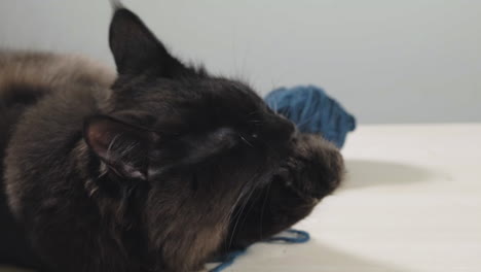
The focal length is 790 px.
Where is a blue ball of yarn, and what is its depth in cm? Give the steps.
Pixel: (312, 111)
Endpoints: (270, 92), (352, 130)
Apparent size = √((352 - 270)² + (130 - 92)²) = 90 px
Physical size ≈ 7.5 cm
Distance = focal length · physical size / apparent size = 790 · 7.5 / 90 = 65.8 cm
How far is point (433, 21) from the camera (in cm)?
85.5
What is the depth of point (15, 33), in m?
0.882
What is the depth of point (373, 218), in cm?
54.6
